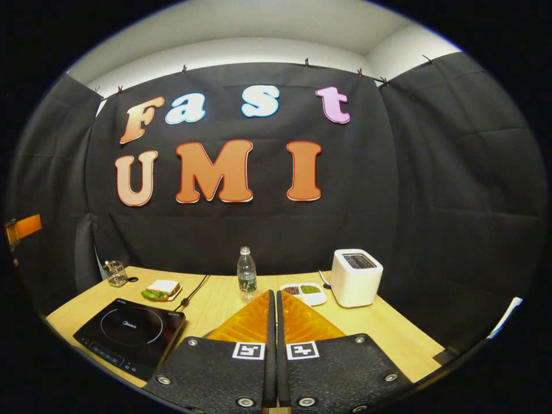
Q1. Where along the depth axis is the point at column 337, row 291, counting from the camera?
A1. 0.49 metres

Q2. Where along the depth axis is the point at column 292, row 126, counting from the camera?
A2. 0.78 metres

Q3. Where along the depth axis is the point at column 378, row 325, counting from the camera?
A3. 0.33 metres

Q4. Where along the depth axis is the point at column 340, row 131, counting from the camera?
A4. 0.80 metres

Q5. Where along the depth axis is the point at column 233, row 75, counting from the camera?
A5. 0.75 metres

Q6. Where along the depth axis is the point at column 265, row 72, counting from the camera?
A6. 0.77 metres

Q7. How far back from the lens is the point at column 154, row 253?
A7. 0.75 metres

